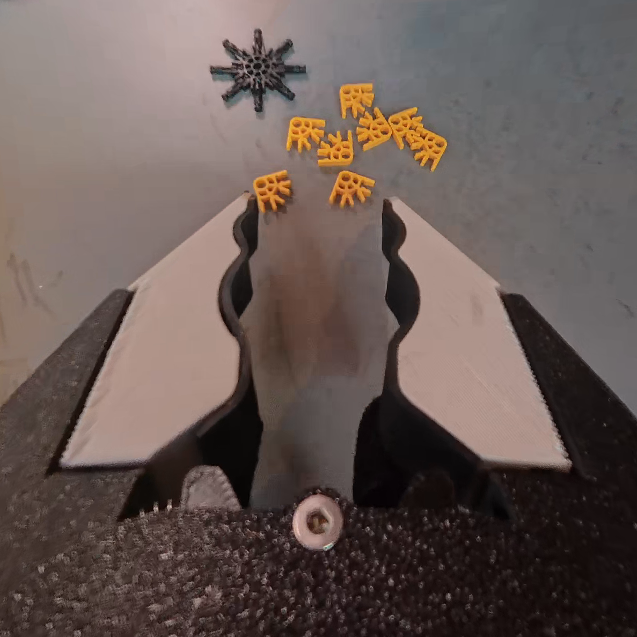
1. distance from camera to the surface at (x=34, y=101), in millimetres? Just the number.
170
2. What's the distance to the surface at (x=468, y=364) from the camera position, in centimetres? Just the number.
8.0
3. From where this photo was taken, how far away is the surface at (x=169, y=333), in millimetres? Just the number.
86
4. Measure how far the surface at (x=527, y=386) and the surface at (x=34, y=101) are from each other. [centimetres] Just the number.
20.8
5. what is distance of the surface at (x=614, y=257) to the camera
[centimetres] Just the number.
16.7
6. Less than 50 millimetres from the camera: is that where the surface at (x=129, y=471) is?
nope
